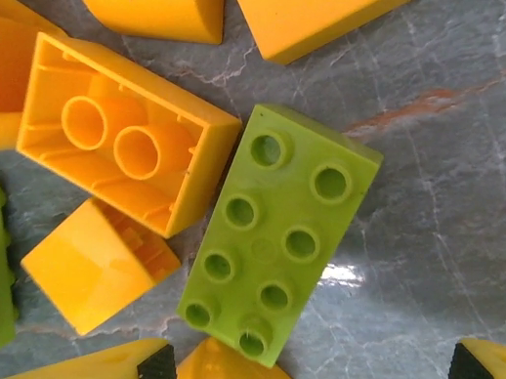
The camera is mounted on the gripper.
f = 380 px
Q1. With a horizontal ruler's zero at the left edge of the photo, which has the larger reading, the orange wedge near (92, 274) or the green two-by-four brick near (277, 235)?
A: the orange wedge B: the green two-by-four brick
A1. B: the green two-by-four brick

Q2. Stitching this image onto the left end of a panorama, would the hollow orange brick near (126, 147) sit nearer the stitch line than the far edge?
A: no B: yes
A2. A: no

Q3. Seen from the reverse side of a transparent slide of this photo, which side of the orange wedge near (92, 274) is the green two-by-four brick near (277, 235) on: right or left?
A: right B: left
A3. B: left

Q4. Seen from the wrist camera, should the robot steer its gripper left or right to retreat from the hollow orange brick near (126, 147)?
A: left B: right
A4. B: right

